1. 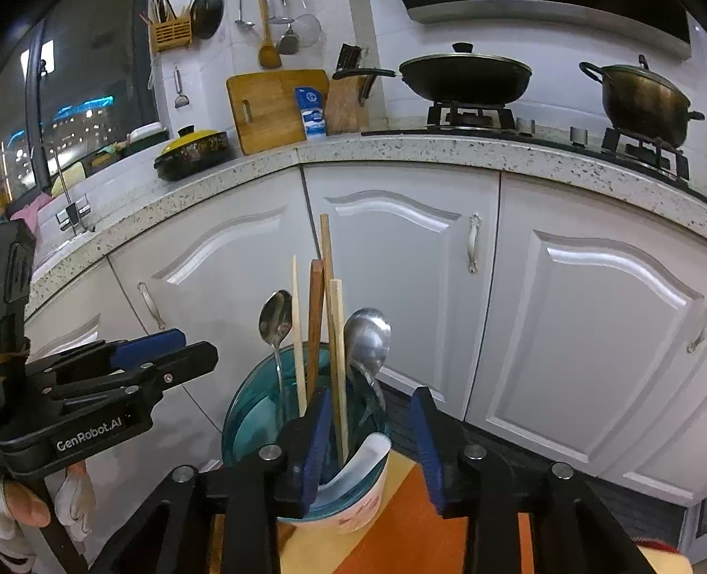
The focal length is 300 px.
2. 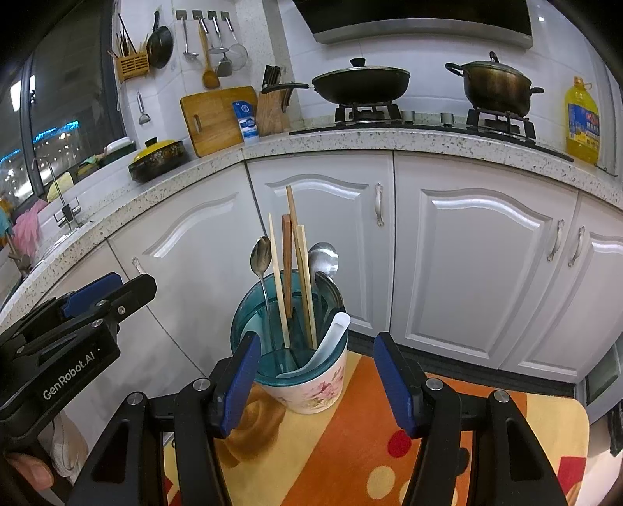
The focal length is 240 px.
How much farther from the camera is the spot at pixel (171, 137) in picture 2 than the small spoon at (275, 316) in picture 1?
61.5 cm
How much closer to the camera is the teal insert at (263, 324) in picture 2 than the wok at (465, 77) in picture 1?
20.6 cm
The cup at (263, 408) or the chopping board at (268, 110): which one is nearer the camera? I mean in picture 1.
the cup
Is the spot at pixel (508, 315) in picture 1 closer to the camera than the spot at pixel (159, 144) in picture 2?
yep
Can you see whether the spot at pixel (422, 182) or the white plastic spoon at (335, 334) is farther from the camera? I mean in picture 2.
the spot at pixel (422, 182)
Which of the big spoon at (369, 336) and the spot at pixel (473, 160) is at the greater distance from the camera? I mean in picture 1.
the spot at pixel (473, 160)
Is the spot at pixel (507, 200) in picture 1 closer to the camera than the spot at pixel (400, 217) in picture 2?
yep
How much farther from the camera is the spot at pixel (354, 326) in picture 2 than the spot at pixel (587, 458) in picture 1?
42.0 cm
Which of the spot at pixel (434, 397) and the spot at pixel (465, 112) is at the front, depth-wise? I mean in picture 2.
the spot at pixel (434, 397)
